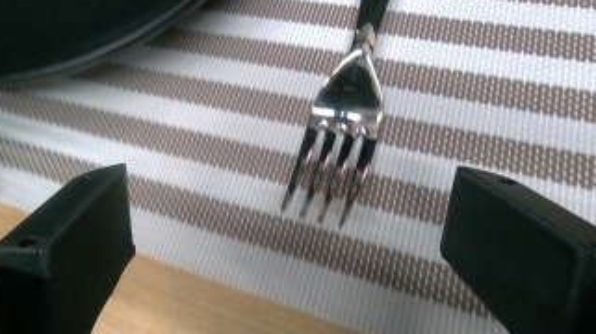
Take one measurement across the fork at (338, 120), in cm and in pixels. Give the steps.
True size ≈ 2.4 cm
Edges: (310, 112), (379, 133)
Apparent size = √((379 − 310)² + (133 − 112)²) = 72 px
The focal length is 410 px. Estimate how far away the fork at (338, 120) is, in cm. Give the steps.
Depth = focal length × true size / apparent size = 410 × 2.4 / 72 = 13.7 cm
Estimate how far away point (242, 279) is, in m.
0.129
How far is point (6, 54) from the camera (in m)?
0.162
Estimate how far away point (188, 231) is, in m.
0.138
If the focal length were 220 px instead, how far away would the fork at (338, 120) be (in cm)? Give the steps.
Depth = focal length × true size / apparent size = 220 × 2.4 / 72 = 7.3 cm
